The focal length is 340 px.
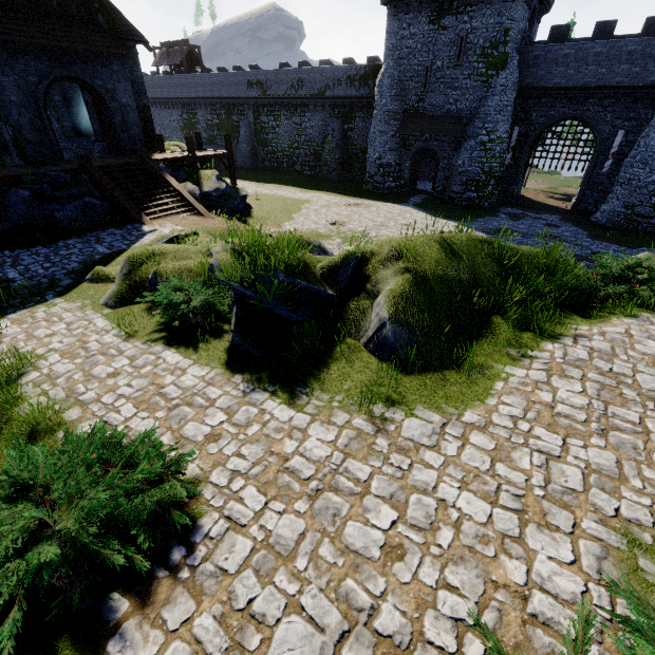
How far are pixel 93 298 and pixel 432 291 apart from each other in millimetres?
8853

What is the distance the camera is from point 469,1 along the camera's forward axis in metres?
23.7

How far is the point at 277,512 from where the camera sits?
3867 millimetres

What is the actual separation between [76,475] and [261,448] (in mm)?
2047

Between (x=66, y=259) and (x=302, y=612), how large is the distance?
44.1 feet

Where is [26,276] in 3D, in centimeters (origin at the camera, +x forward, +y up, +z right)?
(1062, 162, -952)

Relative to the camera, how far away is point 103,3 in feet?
54.2

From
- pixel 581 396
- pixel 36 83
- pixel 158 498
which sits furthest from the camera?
pixel 36 83

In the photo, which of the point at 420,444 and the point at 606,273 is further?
the point at 606,273

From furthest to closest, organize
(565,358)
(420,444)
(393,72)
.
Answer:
(393,72)
(565,358)
(420,444)

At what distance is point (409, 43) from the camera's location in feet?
87.7

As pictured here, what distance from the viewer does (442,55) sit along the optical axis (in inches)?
1020

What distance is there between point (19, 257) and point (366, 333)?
13.1 metres

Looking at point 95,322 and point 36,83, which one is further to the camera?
point 36,83

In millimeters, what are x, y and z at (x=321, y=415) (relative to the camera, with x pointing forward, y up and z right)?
(5110, -1329, -91)

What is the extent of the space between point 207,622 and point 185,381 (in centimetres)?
367

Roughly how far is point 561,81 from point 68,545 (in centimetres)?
3570

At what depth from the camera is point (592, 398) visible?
5.12 meters

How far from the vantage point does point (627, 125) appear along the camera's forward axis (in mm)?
24498

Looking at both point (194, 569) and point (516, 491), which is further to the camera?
point (516, 491)

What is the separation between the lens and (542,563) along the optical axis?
3323 mm

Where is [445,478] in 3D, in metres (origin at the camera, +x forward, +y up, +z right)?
(4.14, -1.83, 1.43)

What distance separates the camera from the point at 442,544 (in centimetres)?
351
